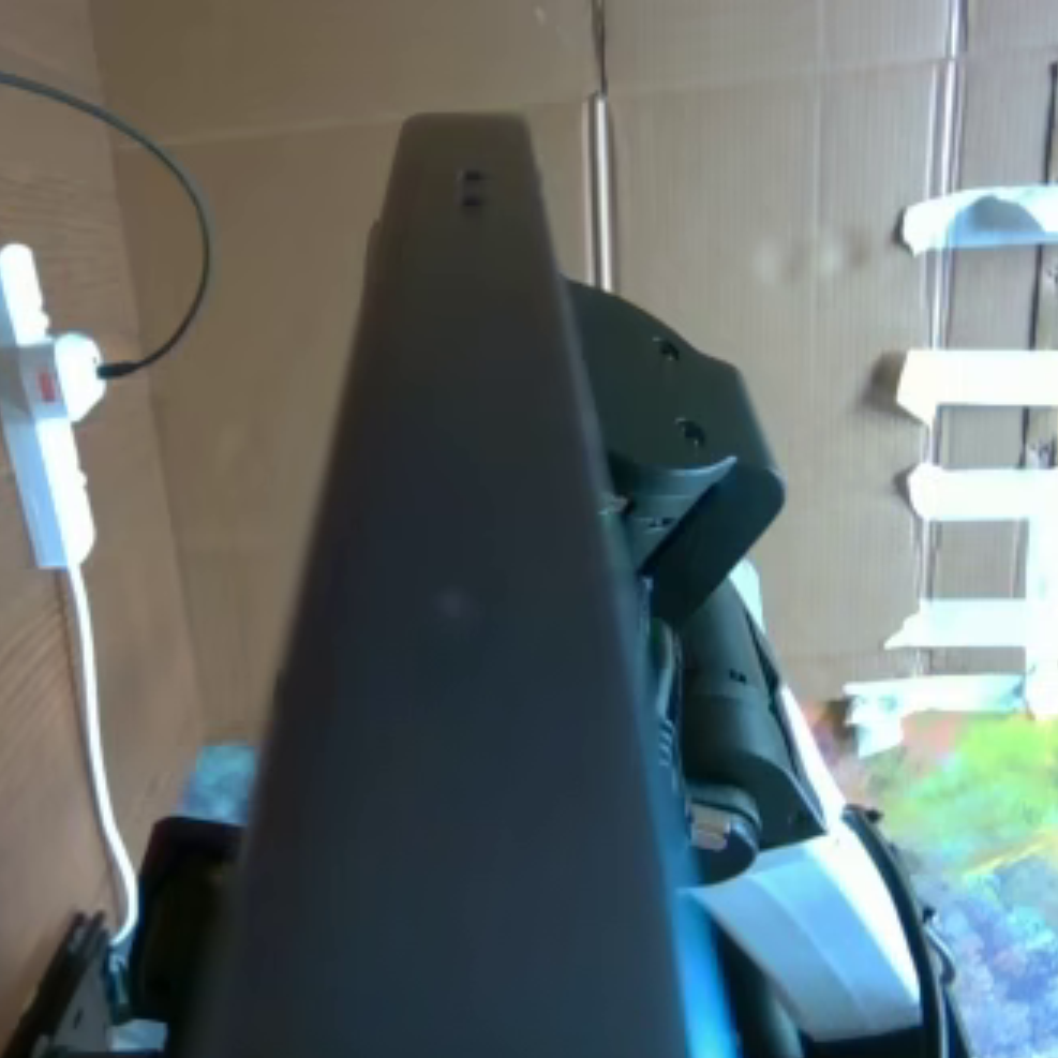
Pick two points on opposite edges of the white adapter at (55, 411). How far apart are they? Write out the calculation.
True size: about 20.2 cm
Endpoints: (11, 244), (91, 546)
Size in the image = sqrt((91 - 11)^2 + (546 - 244)^2) = 312 px
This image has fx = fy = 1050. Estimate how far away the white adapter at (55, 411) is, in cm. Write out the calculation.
Depth = focal length * true size / size in the image = 1050 * 20.2 / 312 = 68.0 cm
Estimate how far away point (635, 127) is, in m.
0.922
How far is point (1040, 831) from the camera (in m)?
1.120
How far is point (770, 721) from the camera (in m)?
0.271
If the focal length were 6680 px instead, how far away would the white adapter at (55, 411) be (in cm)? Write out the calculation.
Depth = focal length * true size / size in the image = 6680 * 20.2 / 312 = 432.5 cm
